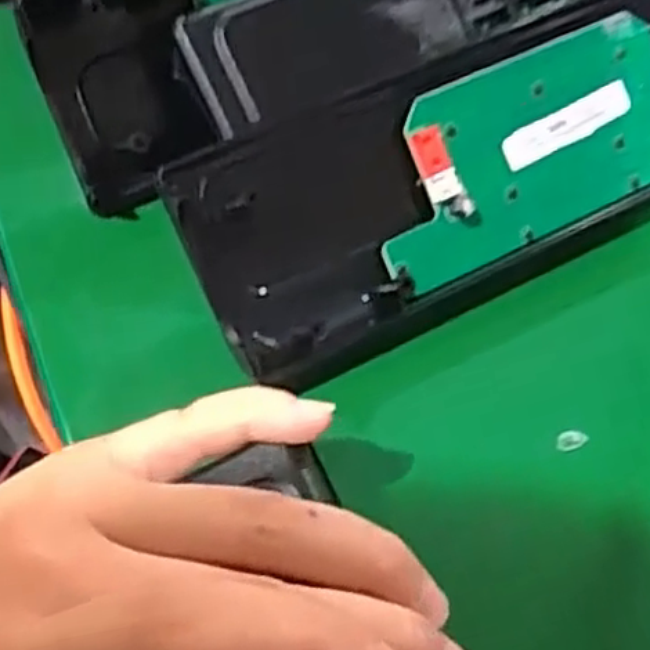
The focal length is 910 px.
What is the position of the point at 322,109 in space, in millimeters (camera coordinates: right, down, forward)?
(-1, -64, 275)

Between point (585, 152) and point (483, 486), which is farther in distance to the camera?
point (585, 152)

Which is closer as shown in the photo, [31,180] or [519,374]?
[519,374]

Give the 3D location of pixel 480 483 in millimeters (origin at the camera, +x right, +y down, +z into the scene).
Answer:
(45, 46, 259)

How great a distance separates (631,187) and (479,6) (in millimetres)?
77

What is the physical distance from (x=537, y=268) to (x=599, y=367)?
38 mm

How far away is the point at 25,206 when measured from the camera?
299 millimetres

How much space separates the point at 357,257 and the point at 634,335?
88mm

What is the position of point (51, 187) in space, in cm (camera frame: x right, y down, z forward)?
(-9.1, -4.5, 30.1)

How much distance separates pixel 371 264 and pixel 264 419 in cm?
9.4

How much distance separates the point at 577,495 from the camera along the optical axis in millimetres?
258

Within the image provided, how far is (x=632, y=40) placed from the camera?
0.31 metres

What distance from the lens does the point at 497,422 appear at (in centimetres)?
26.8

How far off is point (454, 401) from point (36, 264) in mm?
137

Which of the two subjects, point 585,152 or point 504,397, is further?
point 585,152

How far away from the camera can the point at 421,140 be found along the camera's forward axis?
0.904 ft

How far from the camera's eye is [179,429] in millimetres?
203

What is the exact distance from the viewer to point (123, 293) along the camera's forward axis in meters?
0.28

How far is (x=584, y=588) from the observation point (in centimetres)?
24.8

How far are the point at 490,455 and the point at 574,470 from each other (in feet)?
0.08

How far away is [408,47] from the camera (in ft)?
0.96
